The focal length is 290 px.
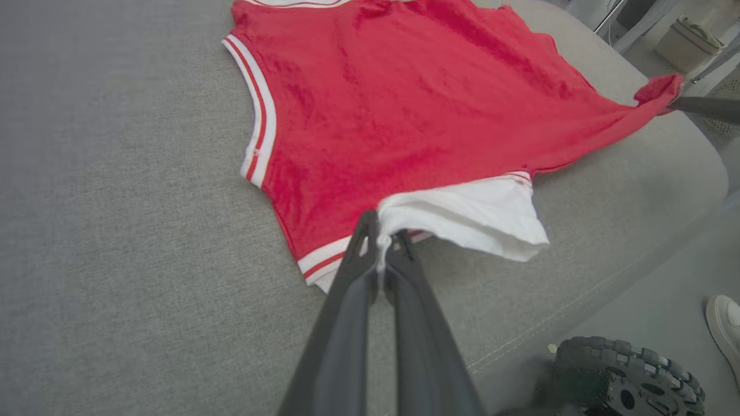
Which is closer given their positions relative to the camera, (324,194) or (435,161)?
(324,194)

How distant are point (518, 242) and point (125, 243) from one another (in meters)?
0.220

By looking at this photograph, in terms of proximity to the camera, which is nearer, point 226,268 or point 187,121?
point 226,268

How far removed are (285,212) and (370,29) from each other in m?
0.241

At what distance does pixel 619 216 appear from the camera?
0.285 metres

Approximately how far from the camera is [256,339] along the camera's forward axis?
0.167m

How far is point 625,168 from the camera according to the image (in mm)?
317

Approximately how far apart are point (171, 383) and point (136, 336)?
3.2cm

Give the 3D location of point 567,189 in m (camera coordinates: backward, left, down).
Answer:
(-0.276, -0.193, -0.018)

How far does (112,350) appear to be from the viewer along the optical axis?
14.7 cm

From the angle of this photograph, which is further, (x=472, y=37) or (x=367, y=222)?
(x=472, y=37)

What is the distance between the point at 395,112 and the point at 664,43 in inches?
94.92

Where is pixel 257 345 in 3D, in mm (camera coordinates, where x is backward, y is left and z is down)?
(-166, 64, 79)

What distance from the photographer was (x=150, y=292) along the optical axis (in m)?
0.161

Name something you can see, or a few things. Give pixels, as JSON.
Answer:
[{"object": "wheel", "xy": [629, 380]}]

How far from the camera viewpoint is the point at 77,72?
21.2 cm

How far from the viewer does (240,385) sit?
0.157 metres

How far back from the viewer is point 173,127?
20.5 cm
